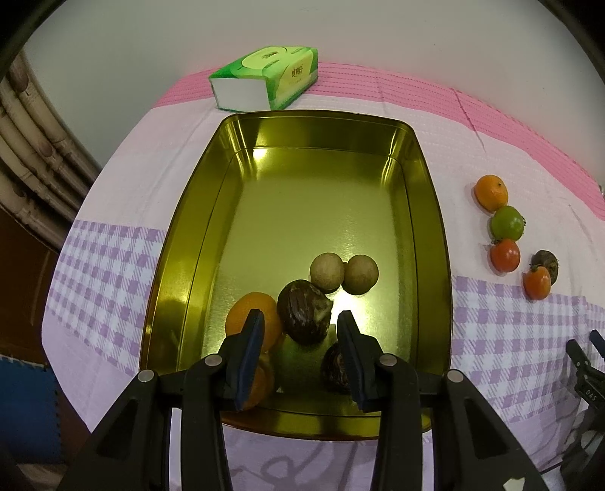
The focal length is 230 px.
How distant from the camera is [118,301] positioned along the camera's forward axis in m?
0.170

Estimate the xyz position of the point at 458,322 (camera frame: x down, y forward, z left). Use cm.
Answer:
(5.3, 15.0, -12.6)

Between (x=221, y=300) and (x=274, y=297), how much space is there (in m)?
0.041

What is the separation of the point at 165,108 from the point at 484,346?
0.545 meters

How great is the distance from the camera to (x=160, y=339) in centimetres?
12.5

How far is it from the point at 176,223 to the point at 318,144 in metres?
0.155

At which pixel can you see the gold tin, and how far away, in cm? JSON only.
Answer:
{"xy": [427, 212], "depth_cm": 15.0}

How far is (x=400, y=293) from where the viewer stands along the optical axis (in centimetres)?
16.3

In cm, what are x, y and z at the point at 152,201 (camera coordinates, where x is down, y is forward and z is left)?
(-5.9, 21.1, 16.0)

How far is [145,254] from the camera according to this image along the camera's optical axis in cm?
18.6

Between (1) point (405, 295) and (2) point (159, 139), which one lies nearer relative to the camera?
(1) point (405, 295)

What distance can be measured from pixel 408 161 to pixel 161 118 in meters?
0.375

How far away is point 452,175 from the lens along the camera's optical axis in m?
0.208

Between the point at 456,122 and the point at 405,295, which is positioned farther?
the point at 456,122

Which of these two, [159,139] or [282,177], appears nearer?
[282,177]

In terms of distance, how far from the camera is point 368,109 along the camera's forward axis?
0.257 metres

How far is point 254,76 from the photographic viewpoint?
204mm

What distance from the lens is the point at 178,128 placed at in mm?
265
